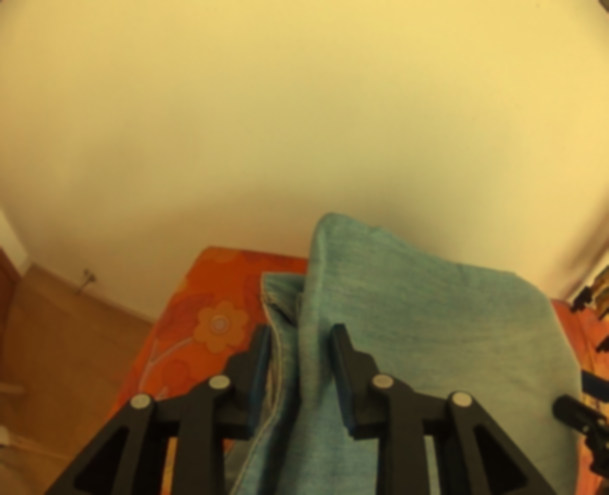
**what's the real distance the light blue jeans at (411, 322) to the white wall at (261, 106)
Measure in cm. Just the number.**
22.7

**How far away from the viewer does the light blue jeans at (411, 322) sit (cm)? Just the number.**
14.1

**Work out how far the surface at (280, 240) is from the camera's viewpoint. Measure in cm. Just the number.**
33.1

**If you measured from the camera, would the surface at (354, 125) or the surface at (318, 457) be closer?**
surface at (318, 457)

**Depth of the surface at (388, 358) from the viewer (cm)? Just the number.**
12.3

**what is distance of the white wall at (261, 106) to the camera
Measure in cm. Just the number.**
23.1

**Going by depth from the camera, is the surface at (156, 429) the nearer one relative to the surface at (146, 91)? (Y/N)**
Y

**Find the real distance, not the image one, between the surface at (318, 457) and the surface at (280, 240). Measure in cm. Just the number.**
27.3

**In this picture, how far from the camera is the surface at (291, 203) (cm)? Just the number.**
29.6

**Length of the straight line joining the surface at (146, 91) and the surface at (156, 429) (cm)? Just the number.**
32.9

